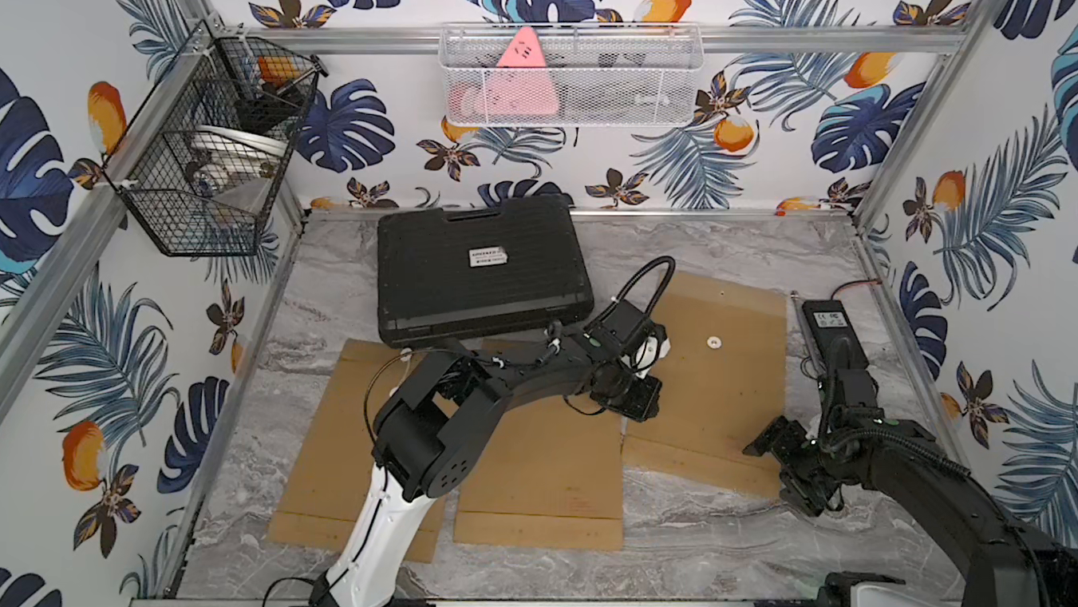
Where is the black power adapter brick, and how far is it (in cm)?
(831, 322), 104.4 cm
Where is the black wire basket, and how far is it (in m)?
(195, 167), 0.853 m
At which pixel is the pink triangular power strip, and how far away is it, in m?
(520, 84), 0.931 m
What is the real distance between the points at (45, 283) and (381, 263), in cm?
50.6
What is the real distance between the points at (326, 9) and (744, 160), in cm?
79.6
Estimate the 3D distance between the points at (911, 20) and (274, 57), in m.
1.02
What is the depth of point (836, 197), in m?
1.27
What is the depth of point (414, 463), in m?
0.55
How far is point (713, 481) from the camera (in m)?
0.90
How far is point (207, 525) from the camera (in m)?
0.86
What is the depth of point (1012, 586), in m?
0.43
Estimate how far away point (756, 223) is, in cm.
123.1
